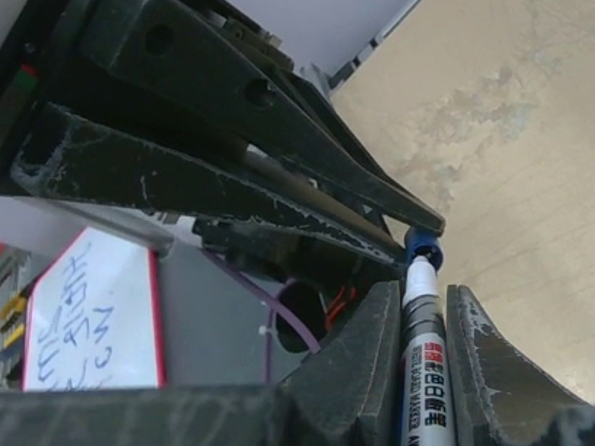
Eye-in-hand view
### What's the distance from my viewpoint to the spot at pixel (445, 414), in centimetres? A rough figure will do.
It's roughly 10 centimetres from the lens.

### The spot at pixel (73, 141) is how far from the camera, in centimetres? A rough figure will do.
Around 16 centimetres.

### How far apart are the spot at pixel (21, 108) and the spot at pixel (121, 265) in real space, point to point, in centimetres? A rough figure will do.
Close to 77 centimetres.

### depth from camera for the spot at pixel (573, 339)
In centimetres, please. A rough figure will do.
I'd estimate 39 centimetres.

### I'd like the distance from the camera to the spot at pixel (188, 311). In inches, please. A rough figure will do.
It's 30 inches away.

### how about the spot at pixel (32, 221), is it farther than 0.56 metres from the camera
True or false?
true

